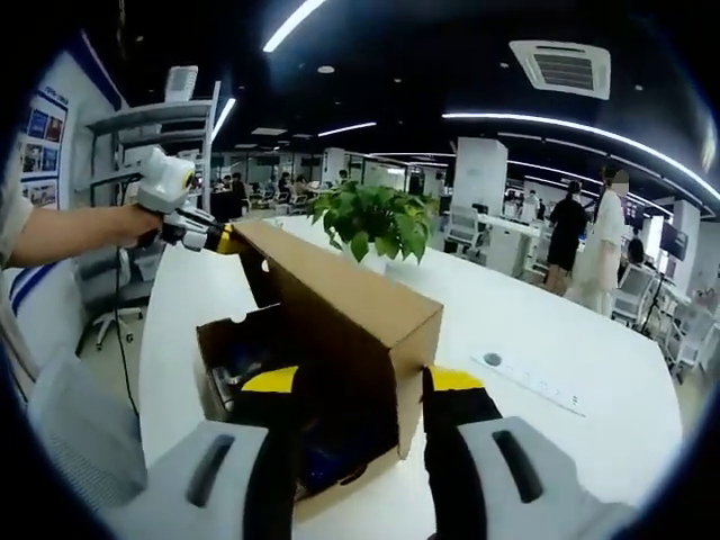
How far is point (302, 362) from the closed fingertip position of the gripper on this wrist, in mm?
233

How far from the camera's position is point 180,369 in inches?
11.64

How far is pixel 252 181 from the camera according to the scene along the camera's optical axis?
5.781 meters

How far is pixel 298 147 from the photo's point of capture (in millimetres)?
5828

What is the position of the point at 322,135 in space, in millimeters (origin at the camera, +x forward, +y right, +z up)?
(5621, -1029, 3496)

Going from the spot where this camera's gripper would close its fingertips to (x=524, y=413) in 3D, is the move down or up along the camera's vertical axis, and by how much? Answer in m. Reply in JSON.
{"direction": "down", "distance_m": 0.185}

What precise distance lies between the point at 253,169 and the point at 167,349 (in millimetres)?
6628

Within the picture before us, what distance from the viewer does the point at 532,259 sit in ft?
8.026

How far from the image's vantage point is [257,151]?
18.363 ft

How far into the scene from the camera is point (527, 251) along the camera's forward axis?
2.704 meters

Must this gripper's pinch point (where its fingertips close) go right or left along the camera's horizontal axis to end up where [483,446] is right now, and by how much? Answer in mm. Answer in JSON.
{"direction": "right", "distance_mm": 21}

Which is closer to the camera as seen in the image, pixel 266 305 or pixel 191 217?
pixel 191 217

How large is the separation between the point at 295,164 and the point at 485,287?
6.335m

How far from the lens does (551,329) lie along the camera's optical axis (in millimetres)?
485

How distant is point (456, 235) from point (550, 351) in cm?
301.7

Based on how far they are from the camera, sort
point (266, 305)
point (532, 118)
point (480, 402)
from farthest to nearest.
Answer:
point (532, 118)
point (266, 305)
point (480, 402)

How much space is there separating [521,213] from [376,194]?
17.216 ft

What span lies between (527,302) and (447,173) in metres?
5.482

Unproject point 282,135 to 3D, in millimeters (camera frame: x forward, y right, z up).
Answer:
(5496, -2110, 3540)

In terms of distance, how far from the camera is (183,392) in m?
0.256

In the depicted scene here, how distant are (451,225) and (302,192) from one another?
12.718 ft

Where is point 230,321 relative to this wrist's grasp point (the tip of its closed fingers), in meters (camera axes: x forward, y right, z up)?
(0.198, -0.217, -0.032)

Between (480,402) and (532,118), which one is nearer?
(480,402)

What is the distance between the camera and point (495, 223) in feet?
8.930

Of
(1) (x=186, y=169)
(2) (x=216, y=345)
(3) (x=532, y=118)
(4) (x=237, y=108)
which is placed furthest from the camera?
(4) (x=237, y=108)

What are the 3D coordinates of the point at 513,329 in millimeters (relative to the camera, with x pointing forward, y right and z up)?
(500, 390, -161)

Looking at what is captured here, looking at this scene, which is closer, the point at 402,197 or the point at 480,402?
the point at 480,402
